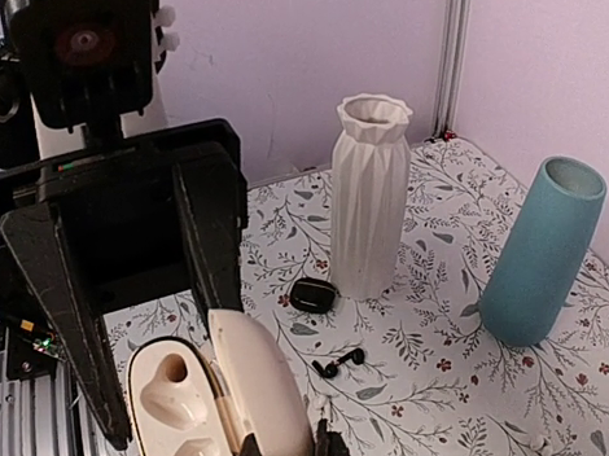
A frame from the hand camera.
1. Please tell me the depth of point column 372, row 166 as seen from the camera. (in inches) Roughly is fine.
Approx. 16in.
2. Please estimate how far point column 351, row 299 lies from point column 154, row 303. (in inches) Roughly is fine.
Approx. 10in.
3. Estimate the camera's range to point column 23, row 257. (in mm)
Approx. 118mm.
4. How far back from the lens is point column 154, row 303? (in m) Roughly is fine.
Approx. 0.54m.
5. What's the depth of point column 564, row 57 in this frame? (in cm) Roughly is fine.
Approx. 54cm.
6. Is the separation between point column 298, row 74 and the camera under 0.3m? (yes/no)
No.
